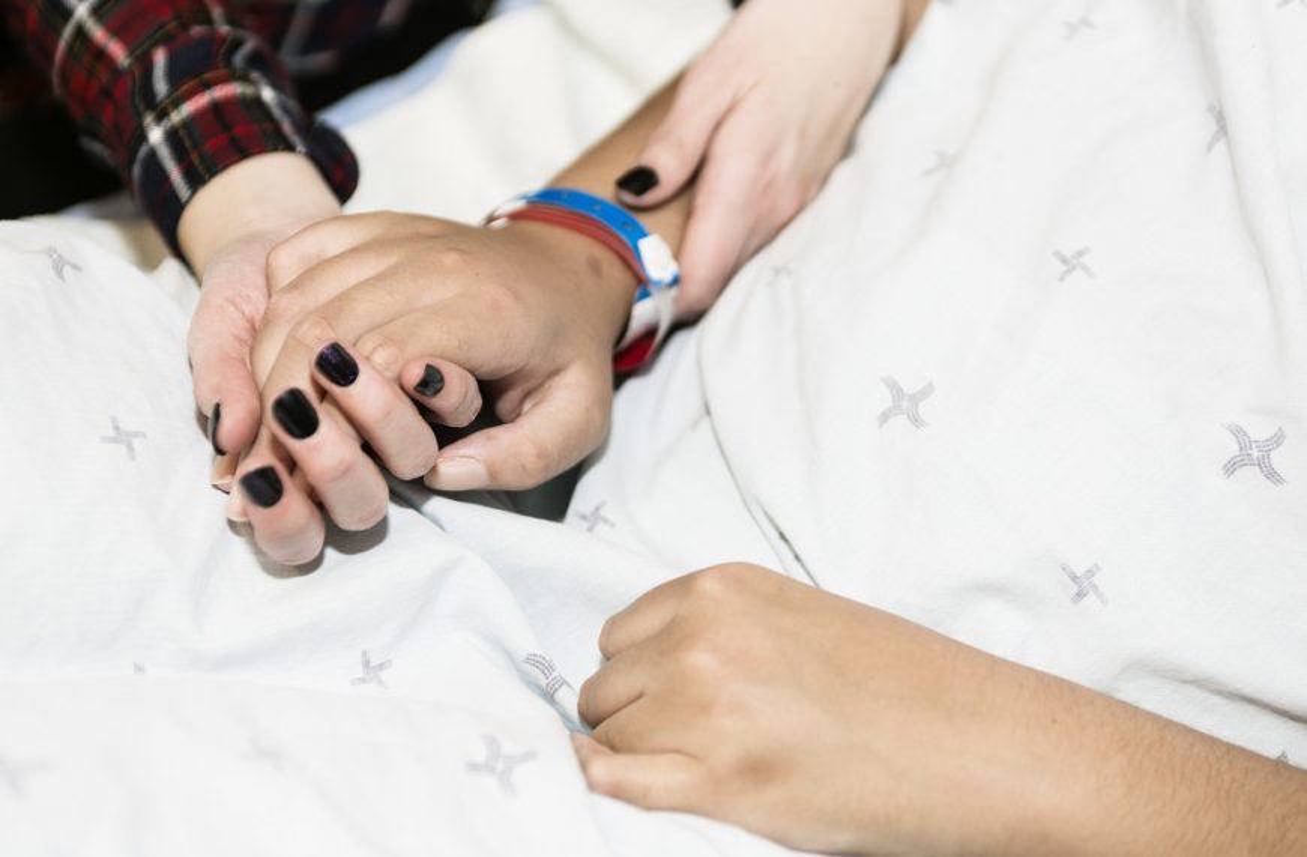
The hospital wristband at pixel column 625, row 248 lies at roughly 685mm from the camera.
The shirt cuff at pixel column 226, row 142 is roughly 78mm across.
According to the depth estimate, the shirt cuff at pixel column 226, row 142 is 684mm from the camera.
